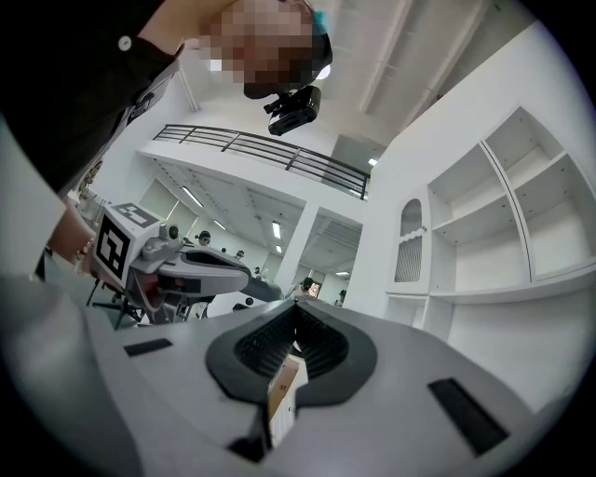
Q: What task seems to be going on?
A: A person wearing head-mounted gear seems to be using hand-held grippers, one of which is around a thin brown and white item.
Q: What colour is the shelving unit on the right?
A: The shelving unit is white.
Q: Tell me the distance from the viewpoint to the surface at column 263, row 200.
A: About 3.17 metres.
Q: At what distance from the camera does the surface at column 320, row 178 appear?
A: About 2.72 metres.
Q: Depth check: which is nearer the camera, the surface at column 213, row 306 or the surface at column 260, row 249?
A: The surface at column 213, row 306.
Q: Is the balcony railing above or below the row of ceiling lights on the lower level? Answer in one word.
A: Above
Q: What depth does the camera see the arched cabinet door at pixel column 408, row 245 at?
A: About 0.69 metres.
